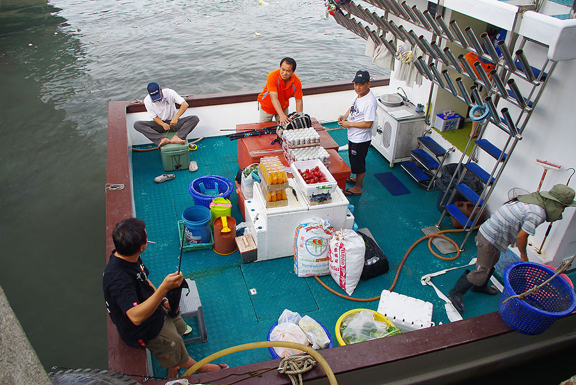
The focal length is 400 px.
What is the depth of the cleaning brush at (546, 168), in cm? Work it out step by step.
Opposite edges: (538, 159), (538, 191)
Physical span across the view ≈ 32.3 cm
Span in the image = 191 - 159 = 32 px
Depth = focal length × physical span / span in the image = 400 × 32.3 / 32 = 403.7 cm
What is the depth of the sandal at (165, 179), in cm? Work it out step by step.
Opposite edges: (154, 181), (174, 174)
Physical span across the view ≈ 31.7 cm
Span in the image = √((174 - 154)² + (181 - 174)²) = 21 px
Depth = focal length × physical span / span in the image = 400 × 31.7 / 21 = 603.8 cm
